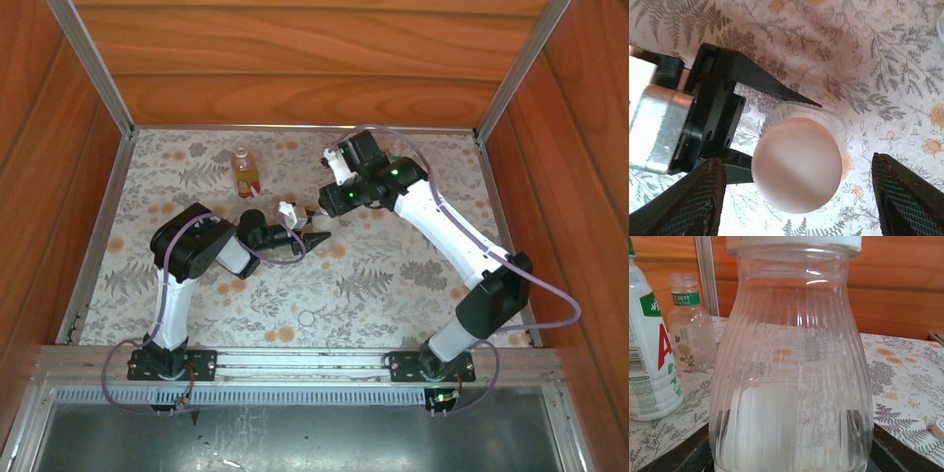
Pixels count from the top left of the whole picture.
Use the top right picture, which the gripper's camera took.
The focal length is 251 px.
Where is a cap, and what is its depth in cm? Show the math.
Location: (795, 168)
Edges: (776, 125), (818, 207)
Size in the image = √((818 − 776)² + (207 − 125)²) = 92 px
Actual size ≈ 3.9 cm
Depth = focal length × actual size / size in the image = 251 × 3.9 / 92 = 10.6 cm
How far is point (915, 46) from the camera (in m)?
0.30
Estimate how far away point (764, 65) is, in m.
0.33
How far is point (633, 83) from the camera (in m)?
0.13
